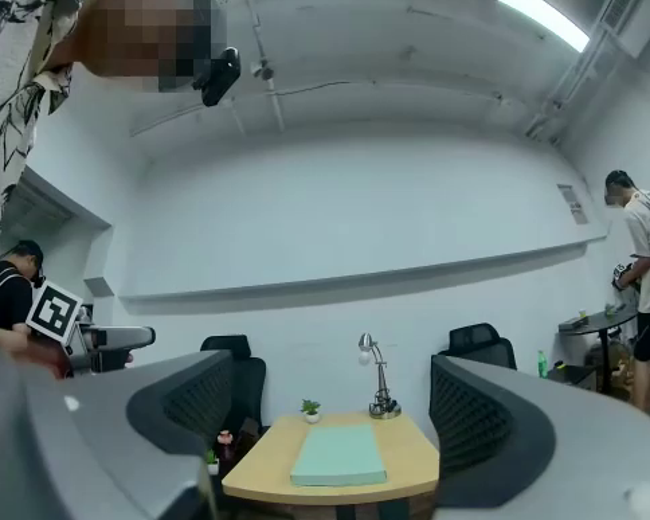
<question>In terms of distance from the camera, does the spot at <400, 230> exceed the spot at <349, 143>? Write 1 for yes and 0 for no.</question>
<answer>0</answer>
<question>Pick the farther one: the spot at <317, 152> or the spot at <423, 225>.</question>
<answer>the spot at <317, 152></answer>
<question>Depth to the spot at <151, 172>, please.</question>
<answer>approx. 1.82 metres</answer>
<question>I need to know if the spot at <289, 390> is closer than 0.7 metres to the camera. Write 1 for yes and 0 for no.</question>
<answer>0</answer>
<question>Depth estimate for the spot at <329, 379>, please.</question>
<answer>approx. 1.22 metres</answer>
